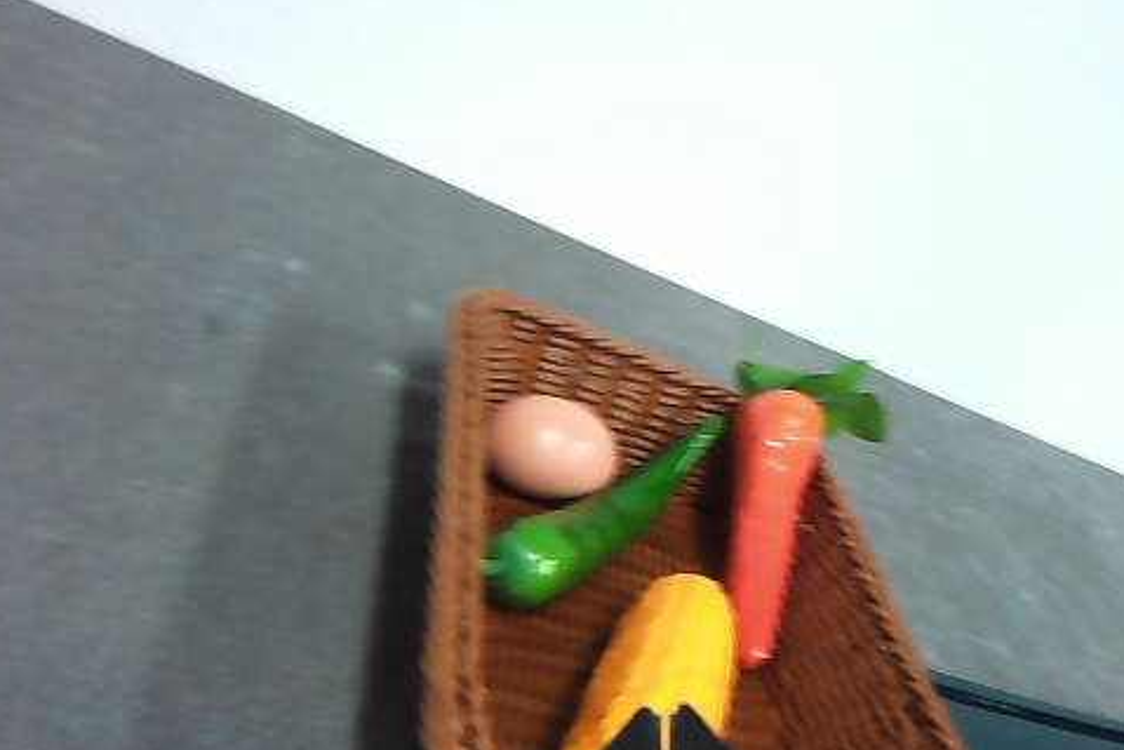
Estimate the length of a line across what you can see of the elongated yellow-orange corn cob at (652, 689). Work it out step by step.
Real size: about 4.7 cm
Endpoints: (596, 666), (727, 720)
Size in the image = sqrt((727 - 596)^2 + (720 - 666)^2) = 142 px
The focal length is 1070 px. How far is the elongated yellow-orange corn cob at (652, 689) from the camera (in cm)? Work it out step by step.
Distance from the camera = focal length * real size / size in the image = 1070 * 4.7 / 142 = 35.4 cm
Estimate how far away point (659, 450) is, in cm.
53.4
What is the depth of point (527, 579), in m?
0.374
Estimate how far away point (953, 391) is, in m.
0.969
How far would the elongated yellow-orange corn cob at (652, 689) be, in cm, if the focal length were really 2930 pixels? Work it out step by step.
Distance from the camera = focal length * real size / size in the image = 2930 * 4.7 / 142 = 97.0 cm
